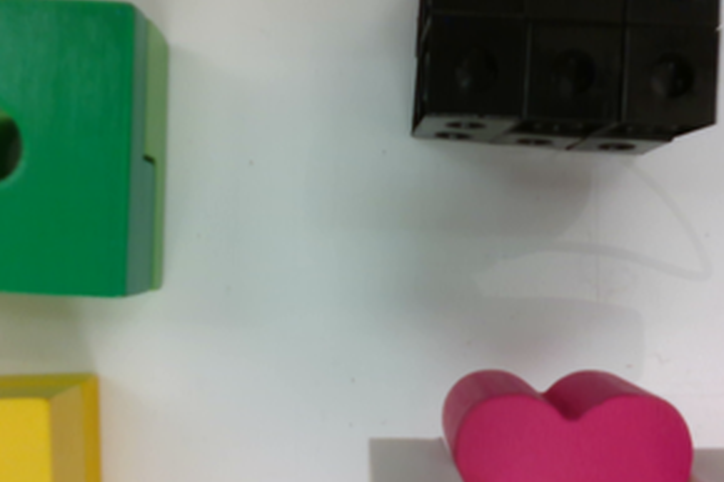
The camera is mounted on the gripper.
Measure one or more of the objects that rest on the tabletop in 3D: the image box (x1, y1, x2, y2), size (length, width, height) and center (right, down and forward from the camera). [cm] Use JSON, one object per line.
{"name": "black cube block", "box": [414, 15, 527, 142], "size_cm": [2.1, 2.0, 3.7], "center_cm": [2.2, -3.4, 17.0]}

